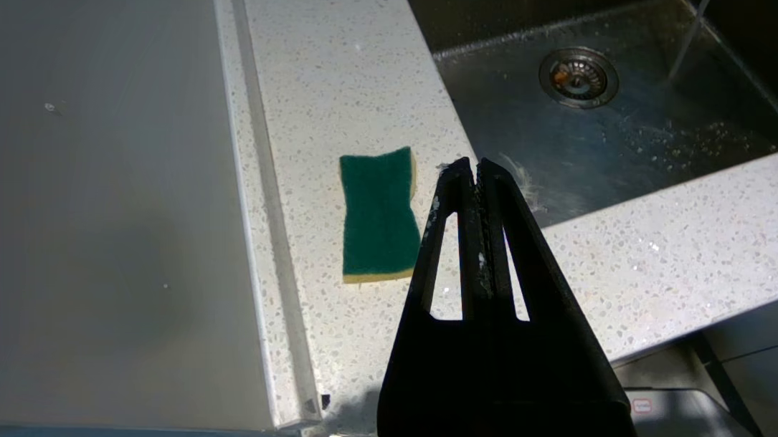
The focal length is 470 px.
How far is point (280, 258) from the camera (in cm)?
30.3
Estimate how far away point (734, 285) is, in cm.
32.2
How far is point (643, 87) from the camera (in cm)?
69.9
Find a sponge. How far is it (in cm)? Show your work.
Pixel: (378, 212)
Opposite edges: (345, 216), (414, 214)
Size in the image = √((414 − 345)² + (216 − 214)²) = 69 px
Real size ≈ 5.1 cm
Distance from the camera = focal length × real size ÷ size in the image = 470 × 5.1 ÷ 69 = 34.7 cm
